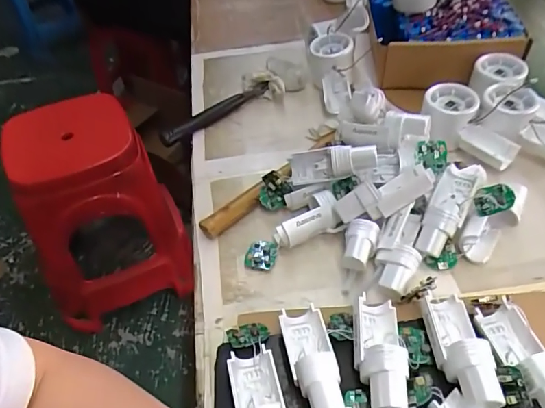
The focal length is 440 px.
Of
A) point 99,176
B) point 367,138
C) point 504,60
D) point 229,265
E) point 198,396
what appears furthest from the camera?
point 99,176

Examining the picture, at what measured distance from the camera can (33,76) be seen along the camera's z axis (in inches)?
87.99

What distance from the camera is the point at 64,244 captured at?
3.202 ft

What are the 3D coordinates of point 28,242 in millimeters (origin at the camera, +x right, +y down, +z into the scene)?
(-771, 122, 1378)

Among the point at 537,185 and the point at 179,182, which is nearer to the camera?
the point at 537,185

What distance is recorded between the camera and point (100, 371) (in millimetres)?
306

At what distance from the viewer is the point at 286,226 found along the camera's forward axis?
424mm

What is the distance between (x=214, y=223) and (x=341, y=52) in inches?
12.31

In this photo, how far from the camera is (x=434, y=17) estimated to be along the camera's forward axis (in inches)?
23.31

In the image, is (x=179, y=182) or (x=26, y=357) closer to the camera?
(x=26, y=357)

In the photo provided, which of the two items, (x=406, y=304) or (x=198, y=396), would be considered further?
(x=406, y=304)

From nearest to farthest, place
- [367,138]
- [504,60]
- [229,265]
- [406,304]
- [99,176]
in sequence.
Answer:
[406,304]
[229,265]
[367,138]
[504,60]
[99,176]

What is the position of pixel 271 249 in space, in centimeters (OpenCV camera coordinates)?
(-0.1, 4.5, 43.7)

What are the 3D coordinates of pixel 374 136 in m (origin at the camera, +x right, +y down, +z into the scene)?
(0.109, -0.072, 0.476)

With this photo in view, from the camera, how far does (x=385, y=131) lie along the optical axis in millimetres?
468

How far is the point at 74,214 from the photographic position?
0.95 meters

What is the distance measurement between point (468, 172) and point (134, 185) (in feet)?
2.31

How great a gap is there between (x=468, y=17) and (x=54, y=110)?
34.24 inches

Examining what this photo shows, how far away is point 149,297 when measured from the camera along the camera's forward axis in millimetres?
1191

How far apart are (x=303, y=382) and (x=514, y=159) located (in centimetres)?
35.8

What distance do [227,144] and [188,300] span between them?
75.5cm

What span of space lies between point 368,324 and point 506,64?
391 millimetres

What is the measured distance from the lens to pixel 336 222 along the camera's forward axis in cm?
43.4
